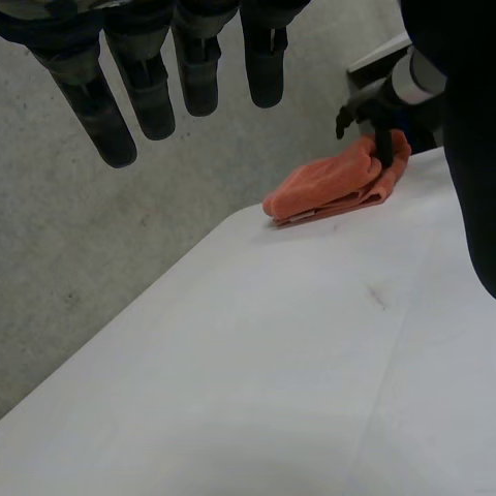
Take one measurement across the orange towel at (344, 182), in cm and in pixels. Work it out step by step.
True size ≈ 25.1 cm
Edge pixels: (272, 217), (410, 151)
Size in the image = √((410 − 272)² + (217 − 151)²) = 153 px
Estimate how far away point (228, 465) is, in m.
0.293
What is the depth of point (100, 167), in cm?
74.1
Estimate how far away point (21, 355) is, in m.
0.596
